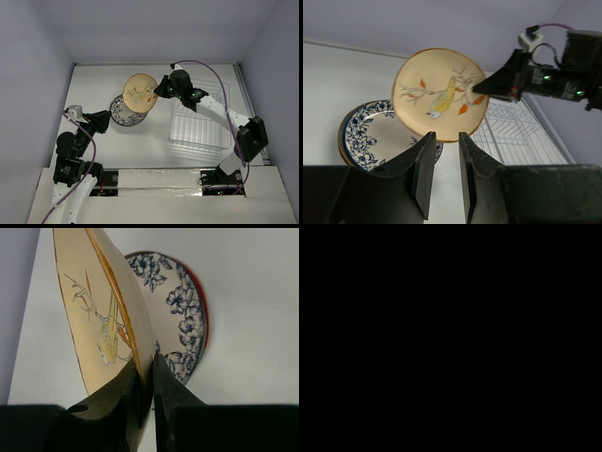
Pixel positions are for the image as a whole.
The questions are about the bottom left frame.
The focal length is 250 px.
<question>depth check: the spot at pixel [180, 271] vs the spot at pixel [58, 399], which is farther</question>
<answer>The spot at pixel [58, 399]</answer>
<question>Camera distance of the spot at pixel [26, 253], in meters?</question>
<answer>0.608 metres</answer>
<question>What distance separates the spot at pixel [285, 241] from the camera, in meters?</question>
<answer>0.282 metres</answer>
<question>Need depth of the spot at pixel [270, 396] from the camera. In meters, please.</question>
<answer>0.288 metres</answer>
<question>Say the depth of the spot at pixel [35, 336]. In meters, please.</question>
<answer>0.583 metres</answer>
